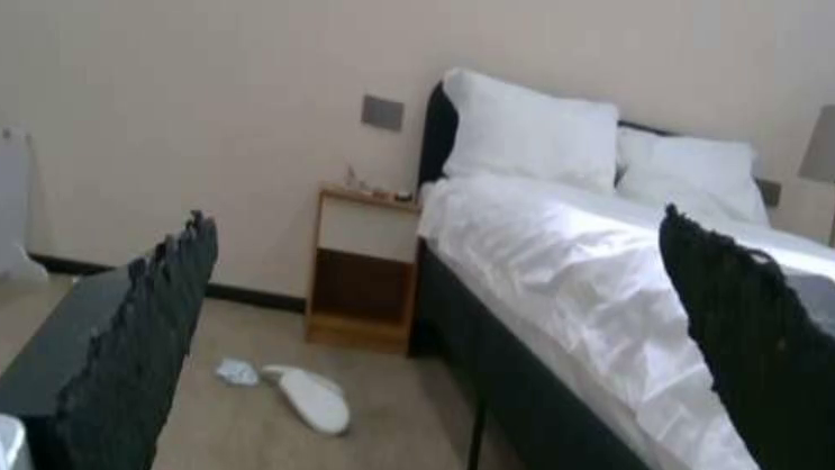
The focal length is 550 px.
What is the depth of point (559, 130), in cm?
216.6
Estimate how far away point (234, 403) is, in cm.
149.8
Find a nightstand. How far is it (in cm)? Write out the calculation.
Pixel: (361, 297)
Opposite edges: (312, 263), (416, 274)
Size in pixels = sqrt((416 - 312)^2 + (274 - 263)^2) = 105 px
True size: about 39.9 cm
Distance from the camera = focal length * true size / size in pixels = 550 * 39.9 / 105 = 209.0 cm
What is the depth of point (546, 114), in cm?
218.7
